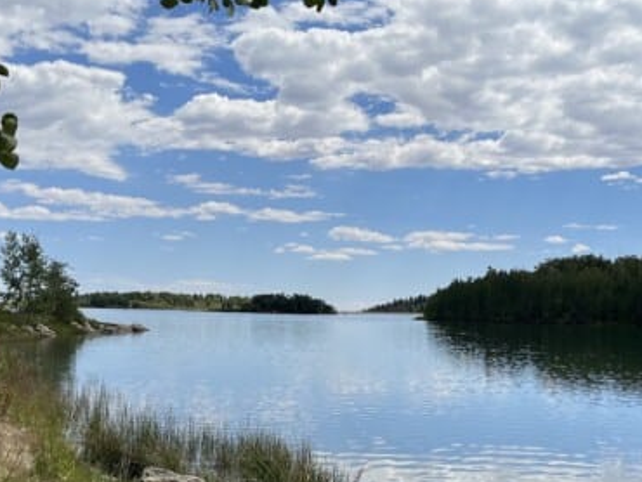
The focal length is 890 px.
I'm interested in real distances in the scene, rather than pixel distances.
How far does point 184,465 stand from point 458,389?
87.2ft

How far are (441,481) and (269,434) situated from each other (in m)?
6.84

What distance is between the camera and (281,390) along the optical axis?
43911 mm

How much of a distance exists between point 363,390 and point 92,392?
43.9 ft

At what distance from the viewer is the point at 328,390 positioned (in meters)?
44.1

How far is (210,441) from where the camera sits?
940 inches

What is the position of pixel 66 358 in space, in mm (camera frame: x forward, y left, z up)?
(69182, 19500, -9105)

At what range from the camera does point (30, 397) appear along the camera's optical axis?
956 inches

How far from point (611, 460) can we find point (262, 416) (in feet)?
43.7

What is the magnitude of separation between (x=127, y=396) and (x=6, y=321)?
17403 mm

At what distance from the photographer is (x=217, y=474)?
21.3 meters

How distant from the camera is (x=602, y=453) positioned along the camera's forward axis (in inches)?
1056

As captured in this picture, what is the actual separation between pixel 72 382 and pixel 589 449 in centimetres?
2649

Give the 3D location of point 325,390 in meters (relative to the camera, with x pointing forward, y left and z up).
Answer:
(44.04, -0.25, -7.52)

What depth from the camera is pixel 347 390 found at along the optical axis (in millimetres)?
44201

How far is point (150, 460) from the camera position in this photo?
856 inches

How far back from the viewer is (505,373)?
56.1 metres

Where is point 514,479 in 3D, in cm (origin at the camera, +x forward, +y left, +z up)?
(2233, -499, -615)
